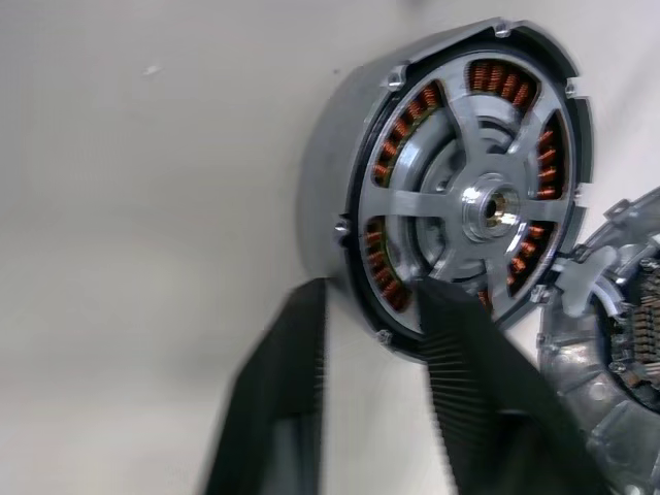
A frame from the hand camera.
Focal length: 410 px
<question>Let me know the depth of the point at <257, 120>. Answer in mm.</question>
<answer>Maybe 103mm.</answer>
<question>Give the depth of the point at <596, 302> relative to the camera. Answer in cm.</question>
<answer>12.3cm or so.</answer>
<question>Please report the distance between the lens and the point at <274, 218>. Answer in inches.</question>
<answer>Around 4.4in.</answer>
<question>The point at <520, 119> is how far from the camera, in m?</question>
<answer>It's roughly 0.113m from the lens.</answer>
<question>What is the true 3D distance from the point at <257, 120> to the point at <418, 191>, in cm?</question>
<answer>I get 4.4cm.</answer>
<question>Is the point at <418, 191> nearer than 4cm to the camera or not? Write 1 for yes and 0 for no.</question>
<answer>0</answer>
